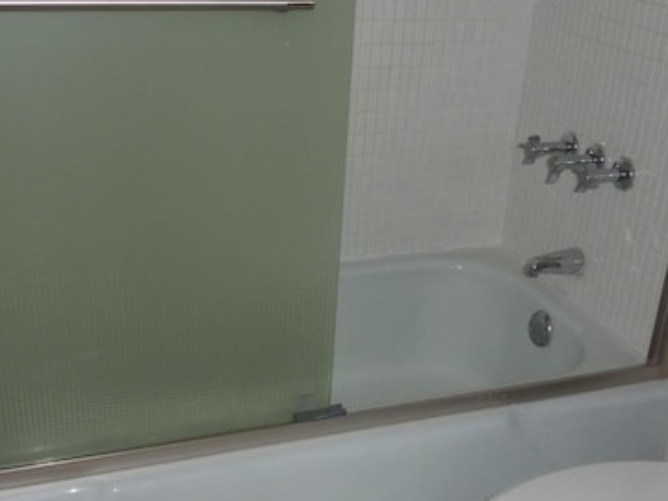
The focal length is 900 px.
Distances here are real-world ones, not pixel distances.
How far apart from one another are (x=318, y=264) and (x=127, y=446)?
1.60 ft

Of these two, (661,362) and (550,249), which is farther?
(550,249)

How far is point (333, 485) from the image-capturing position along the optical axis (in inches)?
63.6

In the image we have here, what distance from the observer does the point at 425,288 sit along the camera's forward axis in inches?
89.6

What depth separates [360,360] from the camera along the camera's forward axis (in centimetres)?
201

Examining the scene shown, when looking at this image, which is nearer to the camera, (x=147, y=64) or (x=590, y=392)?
(x=147, y=64)

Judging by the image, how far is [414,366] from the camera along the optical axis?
217 centimetres

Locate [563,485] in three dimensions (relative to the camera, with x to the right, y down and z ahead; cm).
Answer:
(36, 37, 140)

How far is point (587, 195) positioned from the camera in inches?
80.6

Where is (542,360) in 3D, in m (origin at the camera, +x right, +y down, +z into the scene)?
(0.48, 0.25, 2.05)

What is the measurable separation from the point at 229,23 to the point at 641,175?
0.92 meters

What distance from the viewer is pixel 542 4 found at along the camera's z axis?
219 centimetres

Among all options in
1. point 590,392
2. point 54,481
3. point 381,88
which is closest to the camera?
point 54,481

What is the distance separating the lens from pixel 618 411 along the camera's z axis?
1805 millimetres

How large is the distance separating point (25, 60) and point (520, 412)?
1.09 meters

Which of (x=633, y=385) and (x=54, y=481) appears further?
(x=633, y=385)

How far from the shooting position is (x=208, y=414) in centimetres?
166

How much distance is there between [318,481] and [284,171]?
1.84 ft

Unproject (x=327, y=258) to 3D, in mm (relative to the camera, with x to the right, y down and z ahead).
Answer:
(-13, 16, 1733)

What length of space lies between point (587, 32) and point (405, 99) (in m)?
0.44

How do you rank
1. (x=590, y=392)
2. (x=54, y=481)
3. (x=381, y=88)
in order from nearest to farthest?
1. (x=54, y=481)
2. (x=590, y=392)
3. (x=381, y=88)

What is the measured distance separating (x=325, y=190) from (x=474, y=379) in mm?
728

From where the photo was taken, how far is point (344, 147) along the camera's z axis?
1.65 meters
